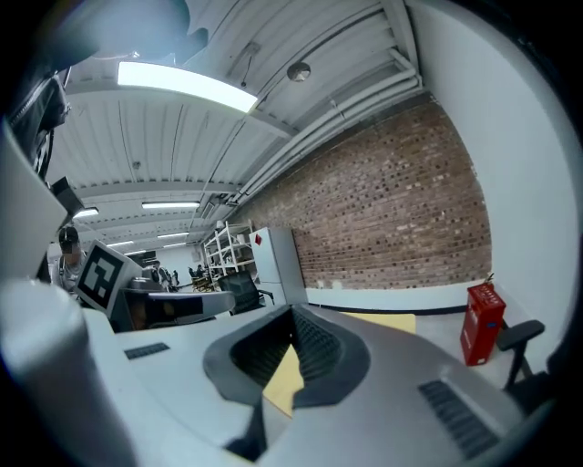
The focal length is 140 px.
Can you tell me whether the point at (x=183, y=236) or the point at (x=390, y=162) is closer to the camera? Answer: the point at (x=390, y=162)
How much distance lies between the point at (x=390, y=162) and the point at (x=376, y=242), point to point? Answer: 0.95 meters
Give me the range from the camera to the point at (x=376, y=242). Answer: 1.51 meters
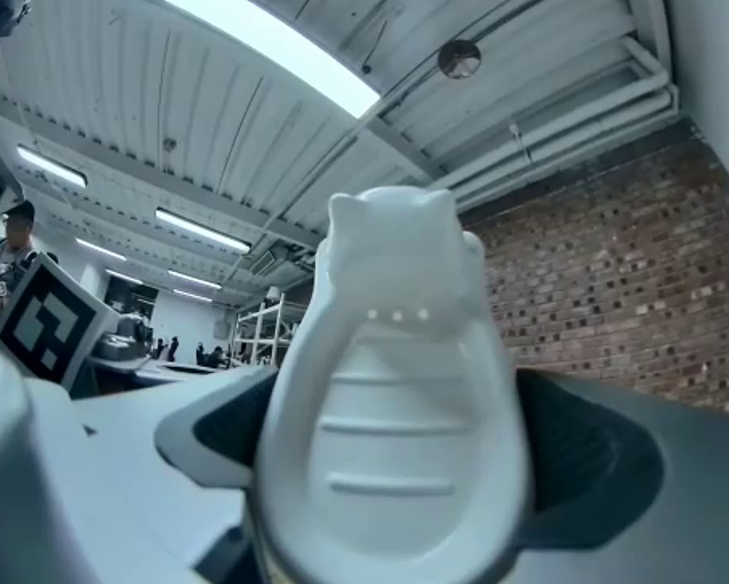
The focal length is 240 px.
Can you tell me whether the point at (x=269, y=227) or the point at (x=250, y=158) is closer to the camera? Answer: the point at (x=250, y=158)
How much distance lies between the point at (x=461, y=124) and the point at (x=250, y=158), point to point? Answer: 1.79 meters
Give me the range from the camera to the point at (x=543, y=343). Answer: 1.20 meters
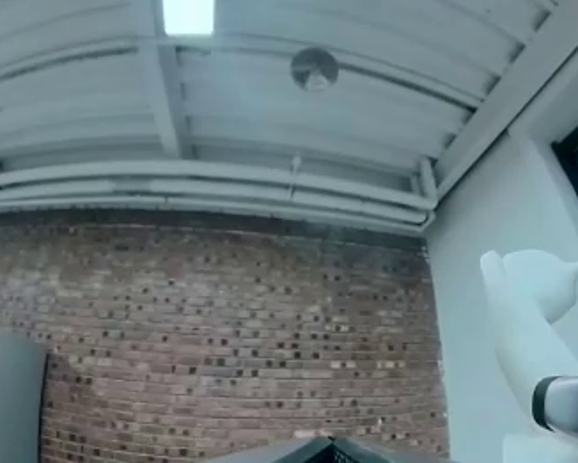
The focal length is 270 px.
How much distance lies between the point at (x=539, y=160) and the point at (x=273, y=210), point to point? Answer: 1.59 meters
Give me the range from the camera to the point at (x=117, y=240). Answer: 1.75 meters
